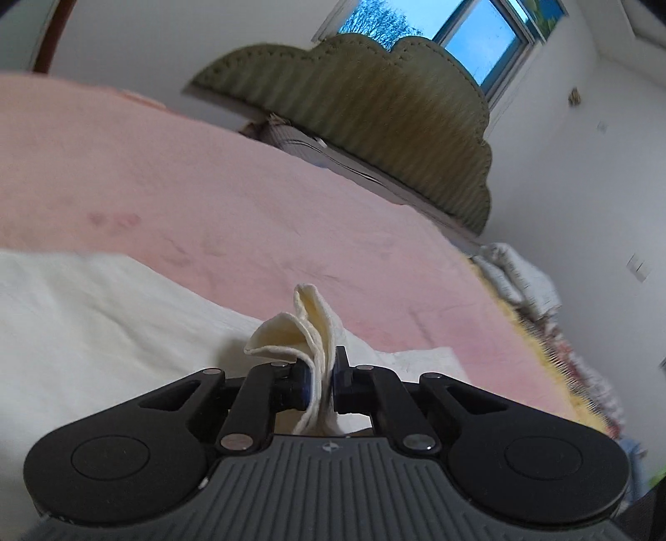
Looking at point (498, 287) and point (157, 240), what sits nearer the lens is point (157, 240).
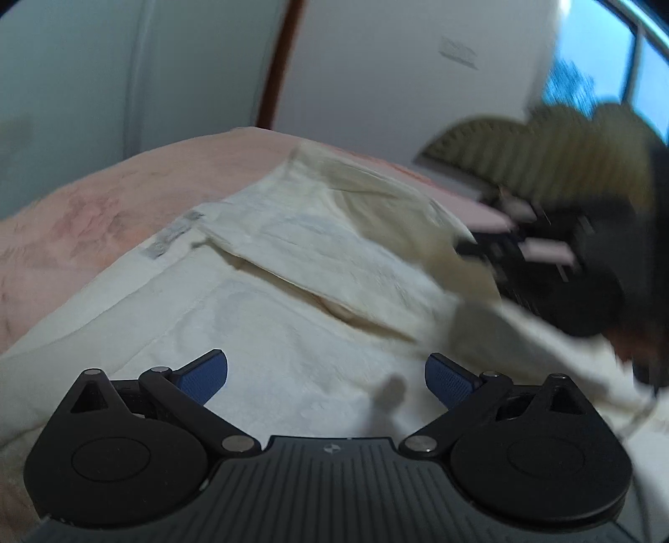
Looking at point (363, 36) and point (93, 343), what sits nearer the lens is point (93, 343).
